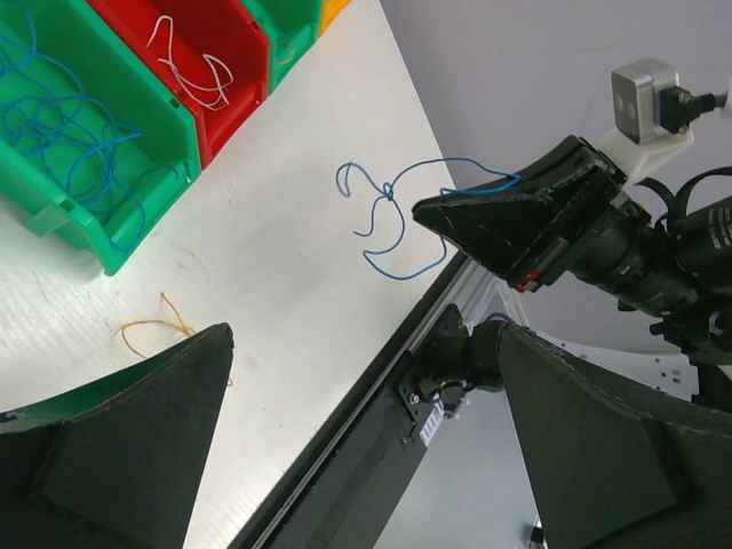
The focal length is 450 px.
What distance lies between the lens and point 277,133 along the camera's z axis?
502 mm

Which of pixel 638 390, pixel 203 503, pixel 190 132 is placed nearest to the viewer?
pixel 638 390

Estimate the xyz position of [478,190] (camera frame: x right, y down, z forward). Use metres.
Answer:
(0.077, -0.064, 0.314)

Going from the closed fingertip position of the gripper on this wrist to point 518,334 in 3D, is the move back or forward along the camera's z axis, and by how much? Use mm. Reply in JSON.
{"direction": "back", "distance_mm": 19}

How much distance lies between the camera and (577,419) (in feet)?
0.30

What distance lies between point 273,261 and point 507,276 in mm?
254

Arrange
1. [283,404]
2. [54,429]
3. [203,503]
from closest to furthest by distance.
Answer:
[54,429] → [203,503] → [283,404]

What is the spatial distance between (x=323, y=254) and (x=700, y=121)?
540 millimetres

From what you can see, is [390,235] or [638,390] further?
[390,235]

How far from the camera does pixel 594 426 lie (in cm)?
8.5

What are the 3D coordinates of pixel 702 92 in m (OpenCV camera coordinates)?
(0.440, -0.250, 0.586)

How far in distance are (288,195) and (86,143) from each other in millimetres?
204

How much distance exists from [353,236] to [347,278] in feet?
0.19

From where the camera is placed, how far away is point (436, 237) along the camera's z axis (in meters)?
0.72

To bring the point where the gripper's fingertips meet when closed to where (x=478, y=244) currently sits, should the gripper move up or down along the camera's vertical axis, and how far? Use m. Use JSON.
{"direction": "up", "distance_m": 0.044}

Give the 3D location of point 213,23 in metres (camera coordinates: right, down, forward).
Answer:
(-0.139, -0.231, 0.397)

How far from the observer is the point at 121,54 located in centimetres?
30.5

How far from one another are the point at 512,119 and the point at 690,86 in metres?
0.24

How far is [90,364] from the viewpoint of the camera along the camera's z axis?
340mm

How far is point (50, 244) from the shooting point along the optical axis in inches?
12.95

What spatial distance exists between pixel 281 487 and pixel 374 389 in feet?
0.55

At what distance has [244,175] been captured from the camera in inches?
18.21

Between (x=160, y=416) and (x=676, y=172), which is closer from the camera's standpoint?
(x=160, y=416)

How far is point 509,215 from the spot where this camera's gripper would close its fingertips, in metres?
0.19

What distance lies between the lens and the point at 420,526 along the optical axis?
0.61 m

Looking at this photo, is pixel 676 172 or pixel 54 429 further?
pixel 676 172

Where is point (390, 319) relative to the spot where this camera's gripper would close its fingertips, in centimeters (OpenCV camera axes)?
(3.1, 3.5, 46.8)
